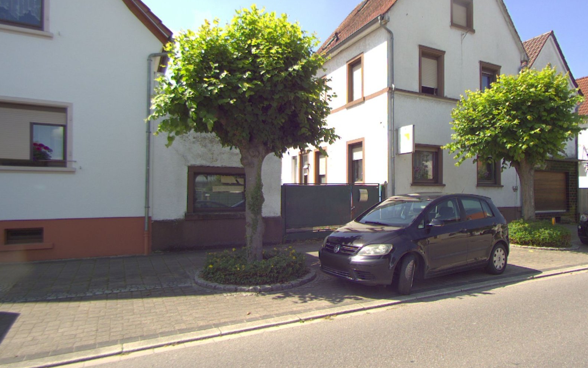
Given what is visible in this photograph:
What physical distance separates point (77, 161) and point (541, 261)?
10.7m

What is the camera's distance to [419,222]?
596 centimetres

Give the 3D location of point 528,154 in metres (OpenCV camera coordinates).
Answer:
(7.08, -0.86, 10.66)

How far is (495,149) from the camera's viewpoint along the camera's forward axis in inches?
461

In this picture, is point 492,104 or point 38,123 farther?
point 492,104

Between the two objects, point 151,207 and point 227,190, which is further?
point 227,190

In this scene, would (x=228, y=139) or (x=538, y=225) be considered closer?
(x=228, y=139)

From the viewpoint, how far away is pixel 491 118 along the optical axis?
10198 millimetres

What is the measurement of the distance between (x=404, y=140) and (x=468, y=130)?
6.65 feet

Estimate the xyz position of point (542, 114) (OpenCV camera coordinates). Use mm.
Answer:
(7067, -1887, 10022)

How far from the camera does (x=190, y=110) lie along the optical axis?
6530mm

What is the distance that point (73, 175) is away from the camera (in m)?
8.57

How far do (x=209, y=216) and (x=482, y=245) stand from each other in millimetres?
6608

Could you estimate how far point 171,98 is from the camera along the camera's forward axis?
632 cm

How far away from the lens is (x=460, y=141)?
37.0ft

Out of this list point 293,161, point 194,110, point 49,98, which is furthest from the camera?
point 293,161

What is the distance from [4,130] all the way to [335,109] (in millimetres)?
11000

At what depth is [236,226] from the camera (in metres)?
10.2

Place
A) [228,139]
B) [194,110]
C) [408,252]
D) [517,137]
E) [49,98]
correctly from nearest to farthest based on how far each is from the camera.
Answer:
[408,252] < [194,110] < [228,139] < [49,98] < [517,137]

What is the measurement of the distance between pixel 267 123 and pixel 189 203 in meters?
3.89

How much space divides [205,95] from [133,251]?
15.4 ft

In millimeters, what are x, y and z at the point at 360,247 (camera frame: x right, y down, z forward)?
(1049, 954, 5649)

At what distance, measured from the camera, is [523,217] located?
10.9m
